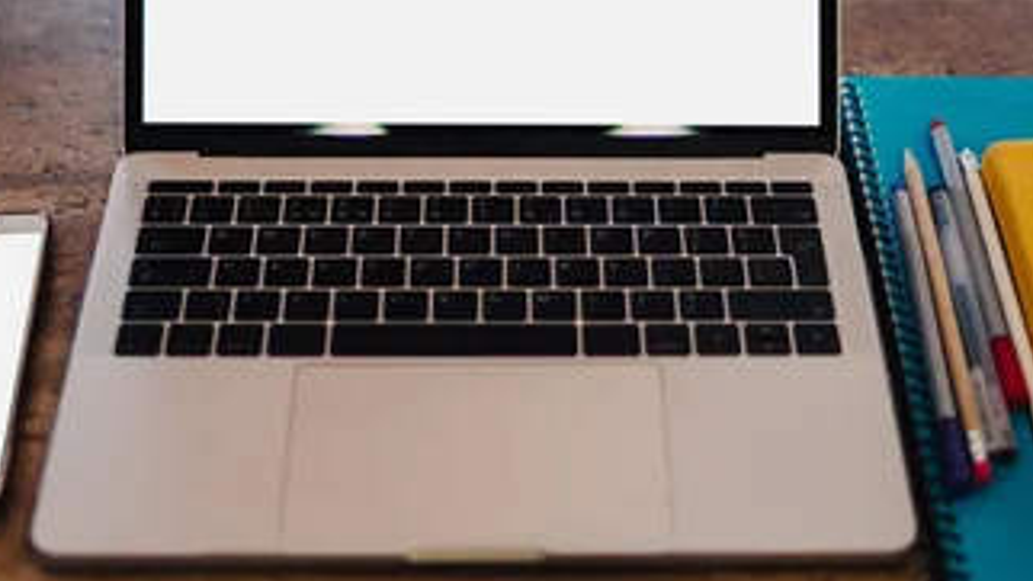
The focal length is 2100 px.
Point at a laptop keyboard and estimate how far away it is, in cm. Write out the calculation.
Location: (476, 271)
Opposite edges: (129, 271), (829, 277)
Apparent span = √((829 − 129)² + (277 − 271)²) = 700 px
Actual span ≈ 27.0 cm
Depth = focal length × actual span / apparent span = 2100 × 27.0 / 700 = 81.0 cm
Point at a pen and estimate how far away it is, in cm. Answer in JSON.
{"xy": [1015, 319], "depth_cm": 79.2}
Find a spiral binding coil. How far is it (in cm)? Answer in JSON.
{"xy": [906, 345], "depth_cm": 80.0}
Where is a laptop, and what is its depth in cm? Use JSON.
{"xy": [479, 136], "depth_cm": 85.4}
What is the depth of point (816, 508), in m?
0.74
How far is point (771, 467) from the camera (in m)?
0.75
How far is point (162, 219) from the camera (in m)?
0.83
